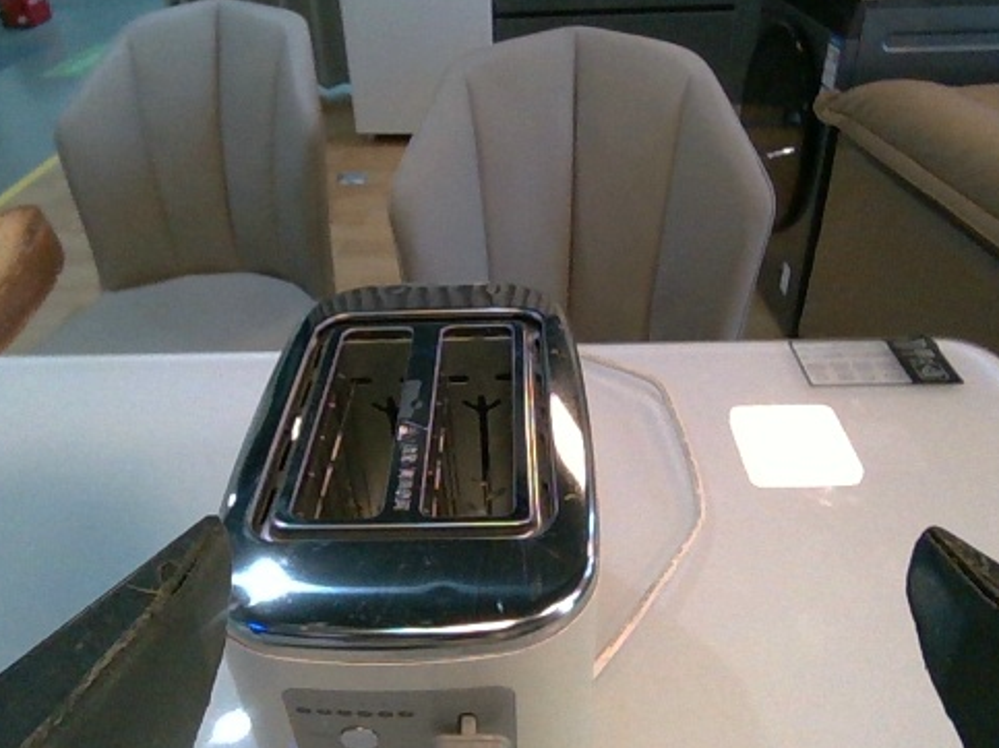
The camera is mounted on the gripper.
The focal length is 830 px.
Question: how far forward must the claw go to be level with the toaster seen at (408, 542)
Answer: 15.5 centimeters

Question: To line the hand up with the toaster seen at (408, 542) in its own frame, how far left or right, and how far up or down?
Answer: Left 4.3 centimeters, down 13.9 centimeters

